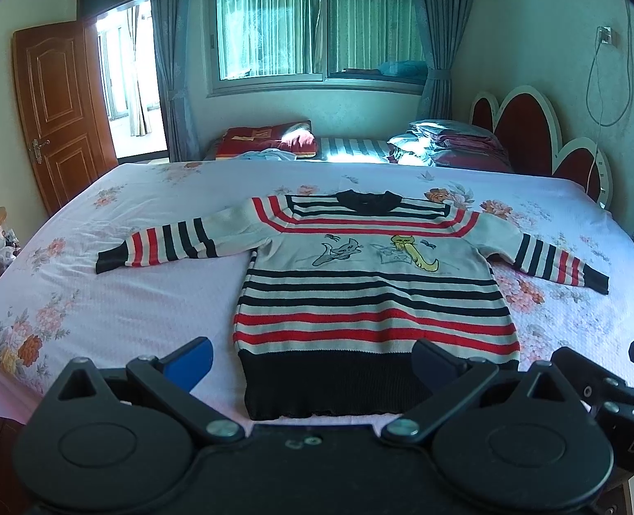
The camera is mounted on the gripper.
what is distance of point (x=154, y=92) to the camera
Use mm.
3073mm.
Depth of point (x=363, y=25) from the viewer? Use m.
1.86m.
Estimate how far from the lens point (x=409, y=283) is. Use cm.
49cm.
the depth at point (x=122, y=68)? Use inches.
118in.
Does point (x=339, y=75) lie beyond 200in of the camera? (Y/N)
N.
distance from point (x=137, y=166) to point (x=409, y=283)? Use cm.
99cm.
